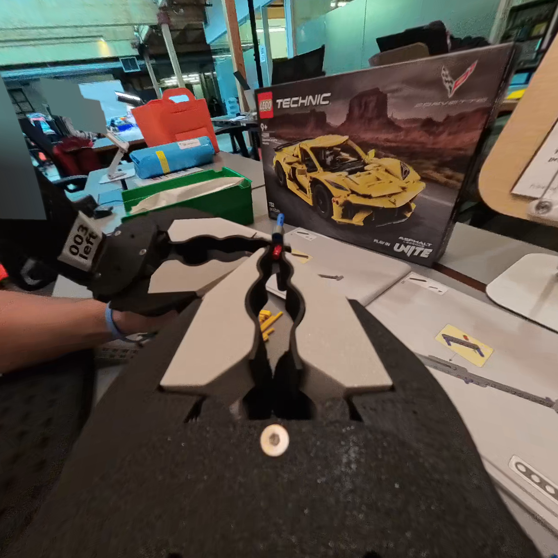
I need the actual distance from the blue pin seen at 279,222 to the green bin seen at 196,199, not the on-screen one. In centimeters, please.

40.1

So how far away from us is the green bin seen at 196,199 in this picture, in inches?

19.4

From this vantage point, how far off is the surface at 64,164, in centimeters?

230.5

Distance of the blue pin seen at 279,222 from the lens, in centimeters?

15.6

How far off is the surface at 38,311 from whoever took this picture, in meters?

0.271

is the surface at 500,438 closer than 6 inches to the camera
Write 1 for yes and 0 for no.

0

